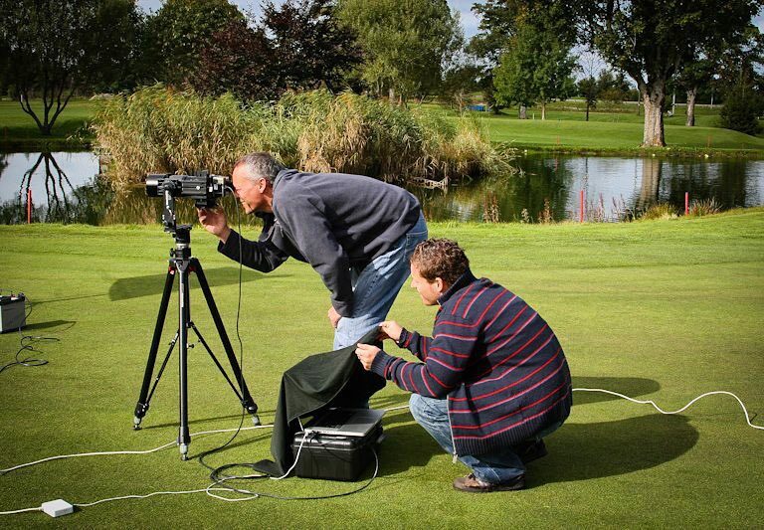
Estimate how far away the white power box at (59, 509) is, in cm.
383.8
